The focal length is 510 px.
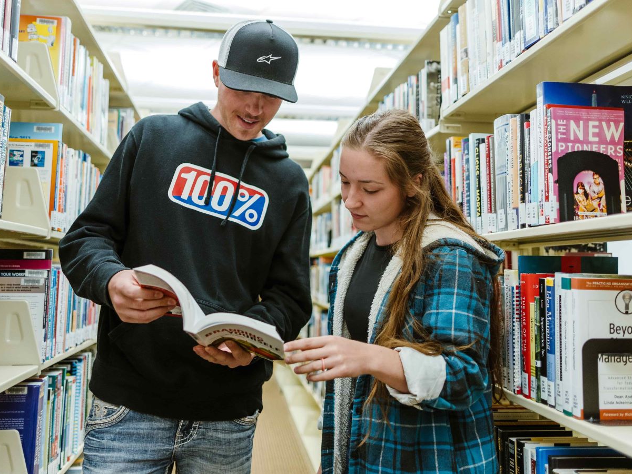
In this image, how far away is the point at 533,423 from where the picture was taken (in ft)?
4.42

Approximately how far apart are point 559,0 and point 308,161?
20.4 ft

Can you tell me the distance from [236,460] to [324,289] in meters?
2.87

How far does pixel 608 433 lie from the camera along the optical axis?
0.90m

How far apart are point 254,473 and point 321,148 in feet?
14.7

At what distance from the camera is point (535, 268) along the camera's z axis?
126 centimetres

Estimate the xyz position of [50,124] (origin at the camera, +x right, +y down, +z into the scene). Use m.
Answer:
(-0.94, -0.40, 1.80)

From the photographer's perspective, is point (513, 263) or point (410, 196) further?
point (513, 263)

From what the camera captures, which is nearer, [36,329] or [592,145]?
[592,145]

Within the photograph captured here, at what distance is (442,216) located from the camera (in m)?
1.24

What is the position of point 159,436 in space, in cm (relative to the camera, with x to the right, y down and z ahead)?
(-35, 45, 114)

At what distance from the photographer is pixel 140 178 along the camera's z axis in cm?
121

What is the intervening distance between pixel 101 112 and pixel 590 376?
2.40m

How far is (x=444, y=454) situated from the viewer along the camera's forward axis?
1.04 meters

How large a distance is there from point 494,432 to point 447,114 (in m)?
0.99

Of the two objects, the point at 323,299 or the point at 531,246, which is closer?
the point at 531,246

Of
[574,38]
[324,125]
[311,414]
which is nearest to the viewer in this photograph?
[574,38]

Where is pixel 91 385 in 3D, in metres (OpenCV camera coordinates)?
(-0.53, 0.35, 1.20)

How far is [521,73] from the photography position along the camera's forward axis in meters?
1.34

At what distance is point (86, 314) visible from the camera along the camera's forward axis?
7.47 ft

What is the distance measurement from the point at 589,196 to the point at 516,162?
23 cm

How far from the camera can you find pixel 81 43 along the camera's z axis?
7.43 ft

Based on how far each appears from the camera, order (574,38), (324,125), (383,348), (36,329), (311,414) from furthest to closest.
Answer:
(324,125) > (311,414) > (36,329) > (574,38) > (383,348)
